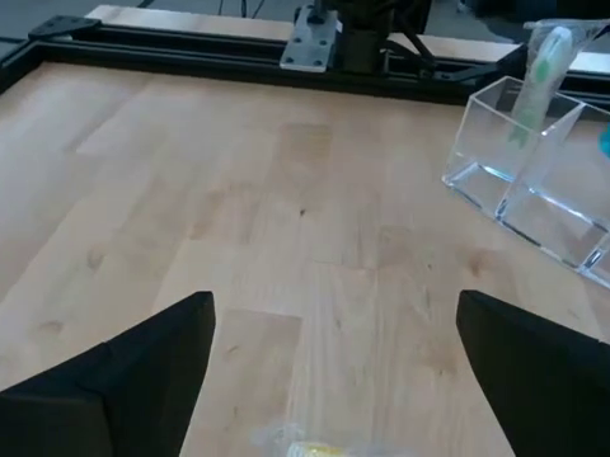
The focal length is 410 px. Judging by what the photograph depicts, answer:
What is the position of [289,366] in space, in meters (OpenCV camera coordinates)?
(-0.009, 0.079, 0.235)

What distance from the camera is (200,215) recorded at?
0.312 m

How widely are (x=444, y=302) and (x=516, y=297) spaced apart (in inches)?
1.99

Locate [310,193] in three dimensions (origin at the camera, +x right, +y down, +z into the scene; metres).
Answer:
(0.004, -0.028, 0.336)

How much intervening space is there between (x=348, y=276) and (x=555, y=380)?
0.209 m

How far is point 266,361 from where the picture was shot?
0.236 m

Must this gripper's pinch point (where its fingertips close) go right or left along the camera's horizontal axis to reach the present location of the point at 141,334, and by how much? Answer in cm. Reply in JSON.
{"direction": "left", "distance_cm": 3.9}

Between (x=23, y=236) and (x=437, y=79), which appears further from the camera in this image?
(x=437, y=79)

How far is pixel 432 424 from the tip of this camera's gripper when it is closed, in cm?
14.8

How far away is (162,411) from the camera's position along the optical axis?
0.075 meters

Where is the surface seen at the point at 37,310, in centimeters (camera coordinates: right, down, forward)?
(-16.6, 5.1, 24.9)

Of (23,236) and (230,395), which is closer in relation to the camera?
(230,395)

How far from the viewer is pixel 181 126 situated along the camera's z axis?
39.2 cm

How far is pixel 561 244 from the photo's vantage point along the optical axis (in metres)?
0.308

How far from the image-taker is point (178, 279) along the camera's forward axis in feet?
0.888

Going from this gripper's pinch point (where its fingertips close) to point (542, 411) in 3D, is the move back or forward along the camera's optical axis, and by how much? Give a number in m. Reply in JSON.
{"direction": "back", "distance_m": 0.034}

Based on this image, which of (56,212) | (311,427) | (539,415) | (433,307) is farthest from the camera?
(56,212)

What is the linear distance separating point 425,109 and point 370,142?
0.091 meters

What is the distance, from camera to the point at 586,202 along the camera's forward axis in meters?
0.343

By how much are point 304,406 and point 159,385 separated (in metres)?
0.162

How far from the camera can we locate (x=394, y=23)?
0.450 metres

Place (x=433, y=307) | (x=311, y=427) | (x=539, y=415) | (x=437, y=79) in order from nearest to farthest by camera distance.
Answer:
(x=539, y=415)
(x=311, y=427)
(x=433, y=307)
(x=437, y=79)

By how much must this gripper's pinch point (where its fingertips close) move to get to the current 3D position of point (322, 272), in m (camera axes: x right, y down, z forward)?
(0.004, 0.010, 0.172)

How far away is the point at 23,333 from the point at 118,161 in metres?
0.165

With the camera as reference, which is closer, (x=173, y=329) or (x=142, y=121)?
(x=173, y=329)

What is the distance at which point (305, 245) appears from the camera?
0.298m

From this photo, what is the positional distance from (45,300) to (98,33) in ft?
1.226
